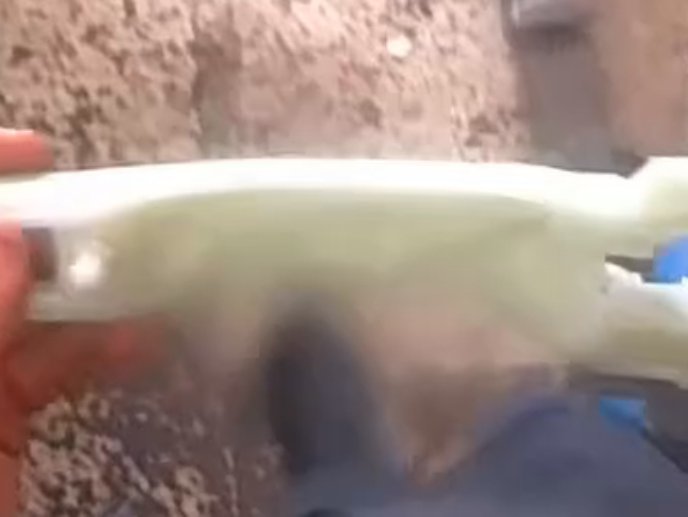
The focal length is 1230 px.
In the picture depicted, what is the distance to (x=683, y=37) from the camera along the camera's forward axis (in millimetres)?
1483

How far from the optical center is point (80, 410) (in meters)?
1.500

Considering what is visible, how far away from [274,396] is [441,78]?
0.434 meters

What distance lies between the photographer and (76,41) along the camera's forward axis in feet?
4.884

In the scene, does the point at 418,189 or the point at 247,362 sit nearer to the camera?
the point at 418,189

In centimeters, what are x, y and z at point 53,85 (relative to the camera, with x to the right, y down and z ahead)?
(-33.3, -19.7, 149.1)

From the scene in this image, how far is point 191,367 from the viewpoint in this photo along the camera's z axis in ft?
4.947

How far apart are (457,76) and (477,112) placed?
48 mm

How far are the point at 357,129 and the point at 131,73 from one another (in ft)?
0.885

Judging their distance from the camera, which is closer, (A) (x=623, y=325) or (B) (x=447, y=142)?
(A) (x=623, y=325)

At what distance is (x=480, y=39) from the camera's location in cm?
148.3

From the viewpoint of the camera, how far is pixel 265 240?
1.145 ft

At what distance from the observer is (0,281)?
1.023ft

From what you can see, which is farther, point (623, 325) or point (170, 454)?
point (170, 454)

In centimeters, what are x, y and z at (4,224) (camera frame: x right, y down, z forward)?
(-8.2, -0.8, 31.3)

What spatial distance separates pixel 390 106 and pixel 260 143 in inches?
6.40

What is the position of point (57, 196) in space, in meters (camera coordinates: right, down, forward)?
(-0.072, -0.015, 0.321)

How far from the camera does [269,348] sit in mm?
1519

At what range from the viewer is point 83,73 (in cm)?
149.5

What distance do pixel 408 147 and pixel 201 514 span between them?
511 millimetres

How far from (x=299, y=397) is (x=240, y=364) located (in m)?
0.082
